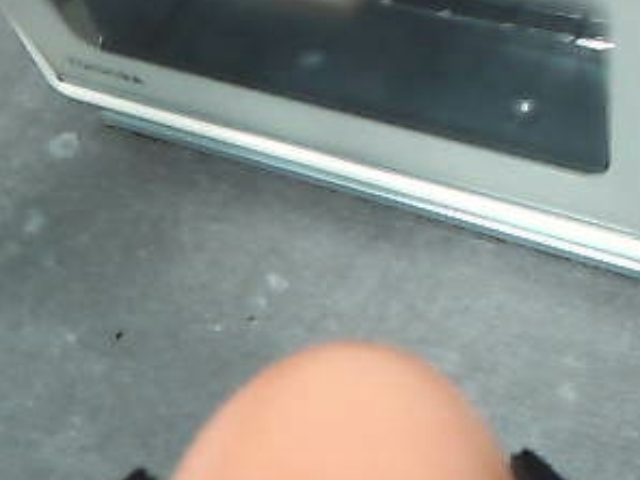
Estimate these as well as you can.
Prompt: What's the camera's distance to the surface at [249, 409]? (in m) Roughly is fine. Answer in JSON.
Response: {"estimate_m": 0.10}

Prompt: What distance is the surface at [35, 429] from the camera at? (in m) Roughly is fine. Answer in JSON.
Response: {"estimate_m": 0.39}

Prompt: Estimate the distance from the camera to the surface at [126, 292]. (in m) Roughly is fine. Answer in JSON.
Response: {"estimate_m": 0.42}

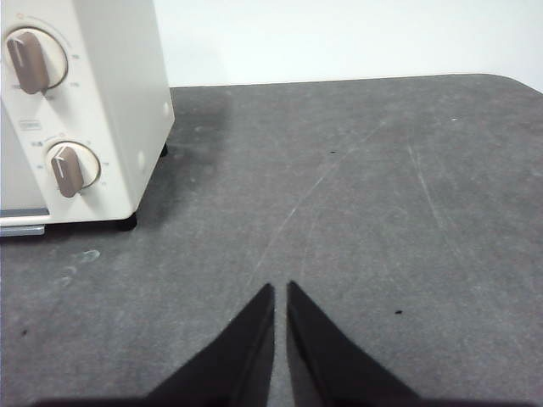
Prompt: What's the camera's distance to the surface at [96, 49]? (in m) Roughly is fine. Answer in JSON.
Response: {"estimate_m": 0.25}

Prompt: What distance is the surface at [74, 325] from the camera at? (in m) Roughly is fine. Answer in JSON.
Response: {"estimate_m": 0.25}

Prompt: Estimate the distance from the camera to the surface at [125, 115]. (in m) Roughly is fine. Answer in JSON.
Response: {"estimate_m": 0.30}

